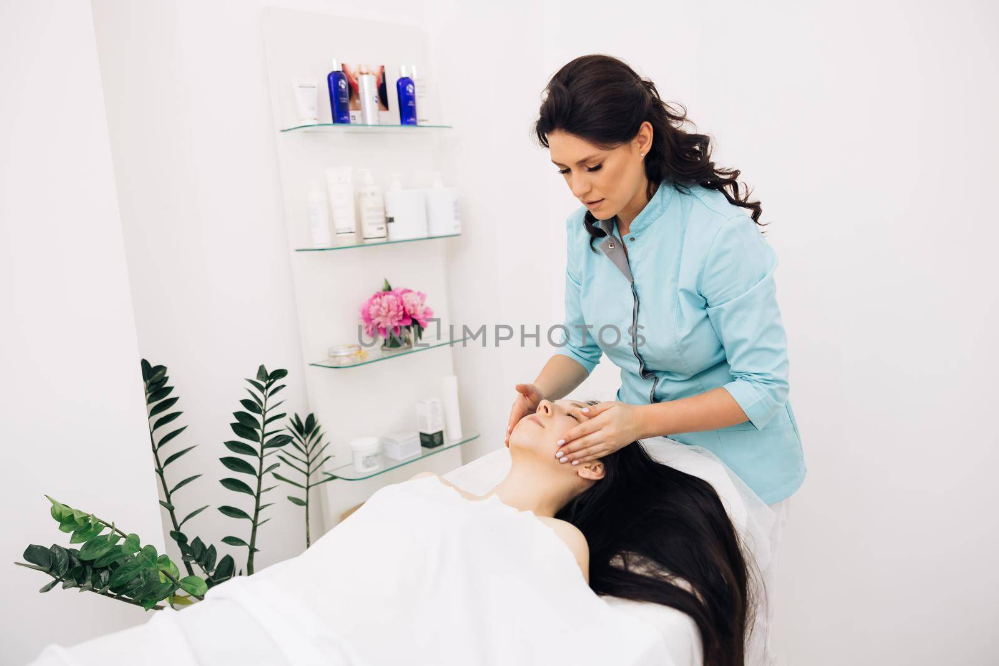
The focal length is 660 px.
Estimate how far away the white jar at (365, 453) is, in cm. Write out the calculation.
Edges: (365, 437), (365, 474)
Actual span ~ 10.9 cm
Span in the image = 474 - 437 = 37 px
Depth = focal length * actual span / span in the image = 660 * 10.9 / 37 = 194.4 cm
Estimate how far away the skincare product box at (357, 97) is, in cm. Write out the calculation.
Edges: (361, 63), (361, 123)
Actual span ~ 16.9 cm
Span in the image = 123 - 63 = 60 px
Depth = focal length * actual span / span in the image = 660 * 16.9 / 60 = 185.9 cm
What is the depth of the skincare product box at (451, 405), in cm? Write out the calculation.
Edges: (448, 375), (454, 442)
Actual span ~ 22.1 cm
Span in the image = sqrt((454 - 448)**2 + (442 - 375)**2) = 67 px
Depth = focal length * actual span / span in the image = 660 * 22.1 / 67 = 217.7 cm
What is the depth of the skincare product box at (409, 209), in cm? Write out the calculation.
Edges: (396, 176), (401, 240)
Actual span ~ 19.0 cm
Span in the image = sqrt((401 - 396)**2 + (240 - 176)**2) = 64 px
Depth = focal length * actual span / span in the image = 660 * 19.0 / 64 = 195.9 cm
